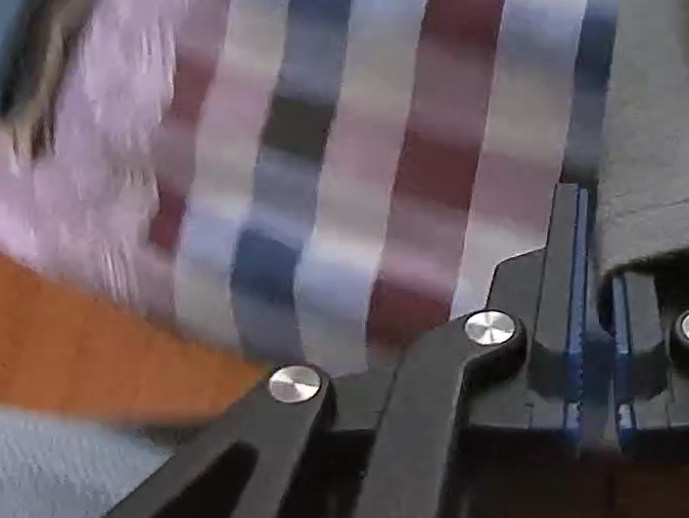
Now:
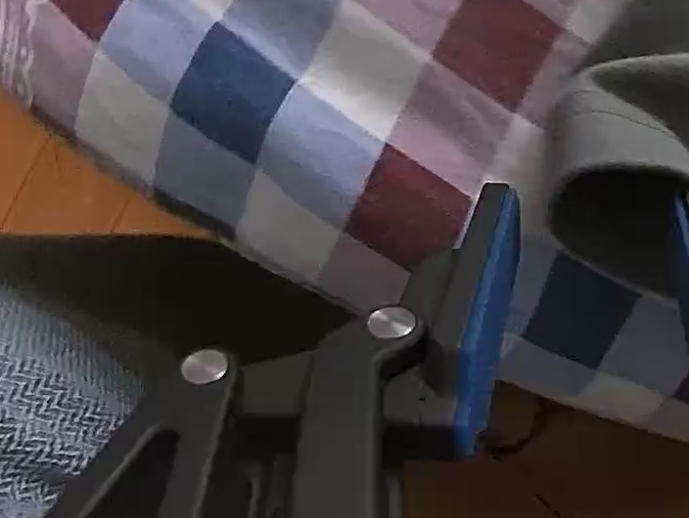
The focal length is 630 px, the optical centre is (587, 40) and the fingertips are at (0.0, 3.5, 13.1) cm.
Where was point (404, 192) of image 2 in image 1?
[398, 301]
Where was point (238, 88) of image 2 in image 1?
[270, 258]
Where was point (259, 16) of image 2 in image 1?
[271, 203]
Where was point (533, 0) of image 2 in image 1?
[453, 124]
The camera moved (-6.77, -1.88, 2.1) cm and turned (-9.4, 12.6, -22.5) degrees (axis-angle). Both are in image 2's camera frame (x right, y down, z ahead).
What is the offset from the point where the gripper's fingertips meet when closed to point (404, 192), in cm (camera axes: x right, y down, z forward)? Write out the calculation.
Same point in image 1: (398, 301)
Lens distortion: too large to triangulate
Depth ≈ 13.6 cm
Right of the camera ≈ -4.2 cm
Down from the camera ≈ 3.5 cm
Offset = (right, down, depth) − fingertips = (-4.2, 3.5, 13.6) − (0.0, 3.5, 13.1) = (-4.2, 0.0, 0.5) cm
Between the fingers? maybe
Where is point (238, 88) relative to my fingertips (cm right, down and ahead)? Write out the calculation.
Same point in image 1: (270, 258)
Lens distortion: too large to triangulate
Depth ≈ 12.7 cm
Right of the camera ≈ -7.9 cm
Down from the camera ≈ 1.1 cm
Offset = (right, down, depth) − fingertips = (-7.9, 1.1, 12.7) − (0.0, 3.5, 13.1) = (-7.9, -2.4, -0.4) cm
Between the fingers? no
